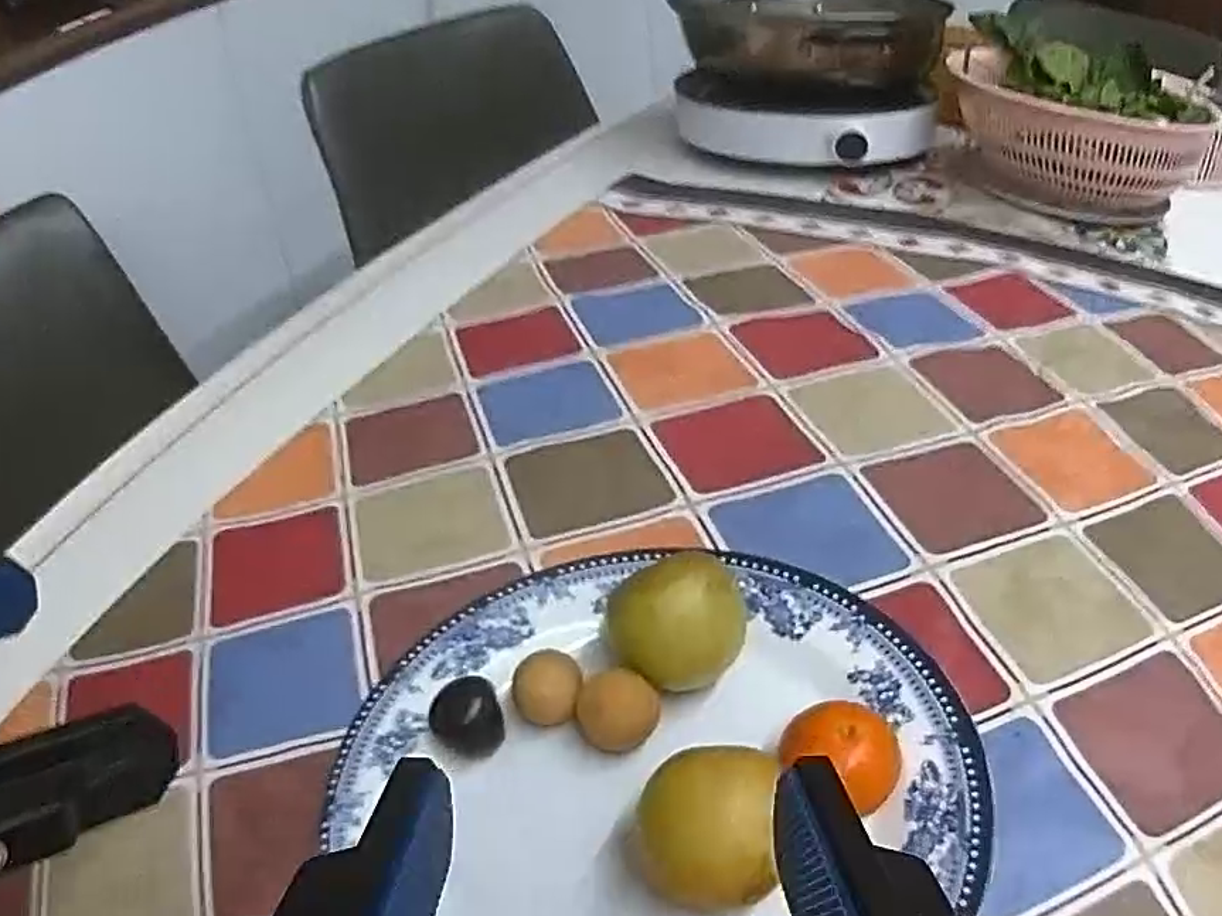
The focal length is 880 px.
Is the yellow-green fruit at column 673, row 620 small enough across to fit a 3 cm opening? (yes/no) no
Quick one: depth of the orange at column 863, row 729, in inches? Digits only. 10.1
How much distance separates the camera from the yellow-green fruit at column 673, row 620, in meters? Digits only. 0.290
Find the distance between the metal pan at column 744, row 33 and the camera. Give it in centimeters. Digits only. 65.8
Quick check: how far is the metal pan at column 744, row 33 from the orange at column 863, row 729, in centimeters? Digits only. 64.2
